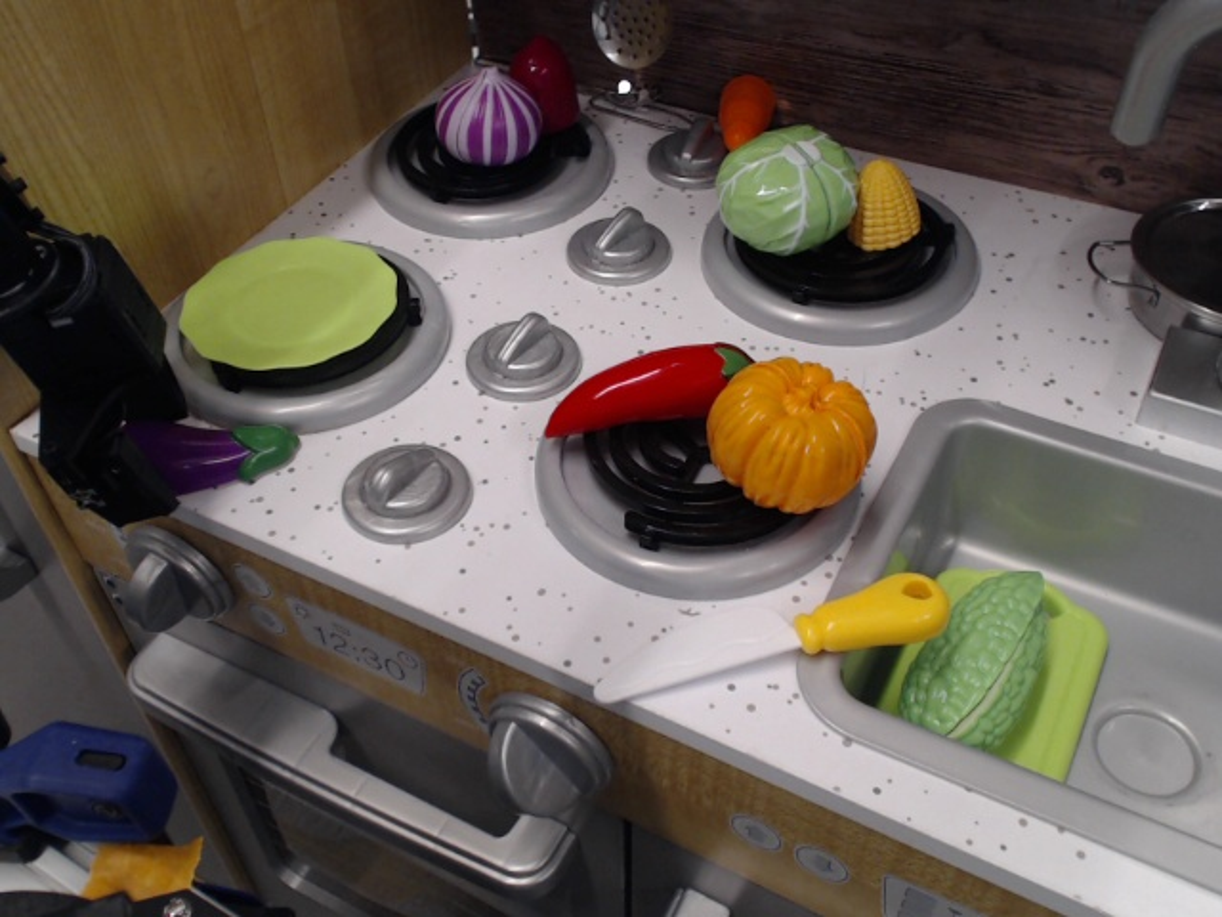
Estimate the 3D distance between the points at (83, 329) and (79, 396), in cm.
2.8
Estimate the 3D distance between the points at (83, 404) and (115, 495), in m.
0.047
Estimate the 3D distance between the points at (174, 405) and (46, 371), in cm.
8.0
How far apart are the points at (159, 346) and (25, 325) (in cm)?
4.7
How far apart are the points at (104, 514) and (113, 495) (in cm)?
0.8
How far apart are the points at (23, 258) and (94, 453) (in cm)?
7.4
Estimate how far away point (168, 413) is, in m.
0.509
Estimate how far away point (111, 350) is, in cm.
42.7
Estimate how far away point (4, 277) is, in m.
0.402
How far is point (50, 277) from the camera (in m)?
0.407
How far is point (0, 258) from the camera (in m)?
0.397
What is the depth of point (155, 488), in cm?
45.7
